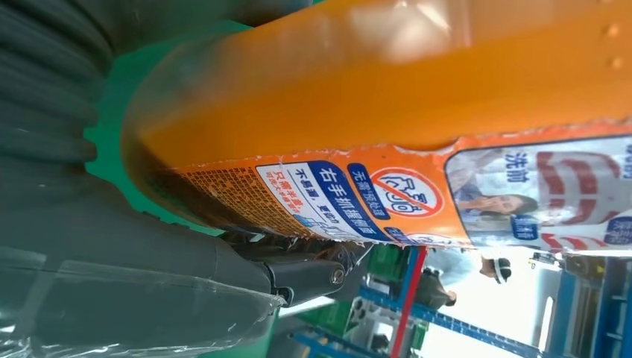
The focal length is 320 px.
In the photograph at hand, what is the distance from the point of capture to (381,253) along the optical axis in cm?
218.3

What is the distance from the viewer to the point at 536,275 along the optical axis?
436.5 centimetres

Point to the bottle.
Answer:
[387,126]
